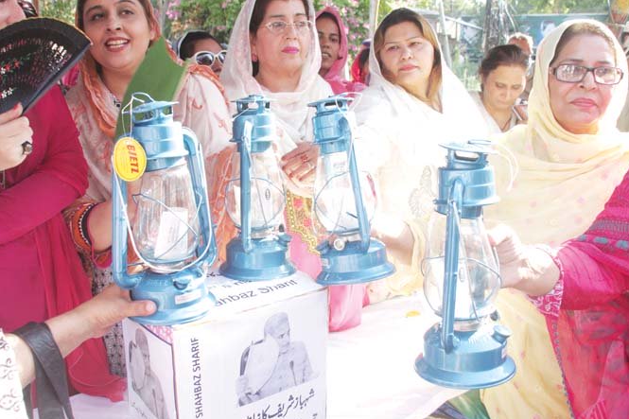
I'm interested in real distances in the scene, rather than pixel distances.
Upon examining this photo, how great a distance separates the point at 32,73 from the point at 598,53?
1.52m

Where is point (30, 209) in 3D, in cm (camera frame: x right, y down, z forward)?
(-70, 0, 138)

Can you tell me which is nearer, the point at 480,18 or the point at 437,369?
the point at 437,369

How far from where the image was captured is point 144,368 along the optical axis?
3.56 ft

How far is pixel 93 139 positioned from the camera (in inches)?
68.8

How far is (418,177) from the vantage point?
2263 millimetres

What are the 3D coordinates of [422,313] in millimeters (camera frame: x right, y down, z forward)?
(407, 393, 2122)

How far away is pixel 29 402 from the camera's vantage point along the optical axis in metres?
1.13

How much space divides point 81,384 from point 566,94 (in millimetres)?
1647

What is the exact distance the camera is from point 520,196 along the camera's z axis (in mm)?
1779

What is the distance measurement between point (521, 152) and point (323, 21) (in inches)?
81.2

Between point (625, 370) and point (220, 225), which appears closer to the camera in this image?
point (625, 370)

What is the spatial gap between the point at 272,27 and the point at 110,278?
1068 millimetres

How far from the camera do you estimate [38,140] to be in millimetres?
1459

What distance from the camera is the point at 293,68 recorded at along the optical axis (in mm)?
2128

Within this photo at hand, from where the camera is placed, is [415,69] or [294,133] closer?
[294,133]

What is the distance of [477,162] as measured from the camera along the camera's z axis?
0.88m

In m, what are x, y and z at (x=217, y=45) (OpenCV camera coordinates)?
(-0.69, -1.17, 4.00)

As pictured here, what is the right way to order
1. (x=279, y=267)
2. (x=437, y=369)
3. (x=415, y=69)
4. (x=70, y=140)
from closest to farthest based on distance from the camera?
1. (x=437, y=369)
2. (x=279, y=267)
3. (x=70, y=140)
4. (x=415, y=69)

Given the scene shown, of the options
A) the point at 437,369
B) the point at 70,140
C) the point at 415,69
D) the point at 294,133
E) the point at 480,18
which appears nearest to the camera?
the point at 437,369

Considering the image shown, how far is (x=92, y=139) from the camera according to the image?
1.75 metres

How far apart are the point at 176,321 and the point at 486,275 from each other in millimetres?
543

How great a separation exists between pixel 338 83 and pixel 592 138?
170 cm
